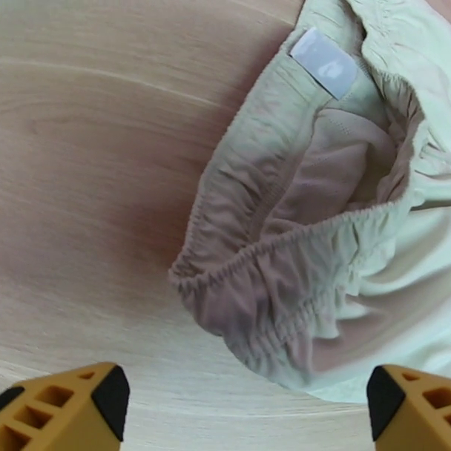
From the camera's view, to which side is the gripper displaced from the white label at (333, 67), left or right?
A. left
B. right
Answer: A
If this photo were rotated 360 degrees, which side would the cloth at (362, 232) be on, left or right?
A. left
B. right
Answer: B
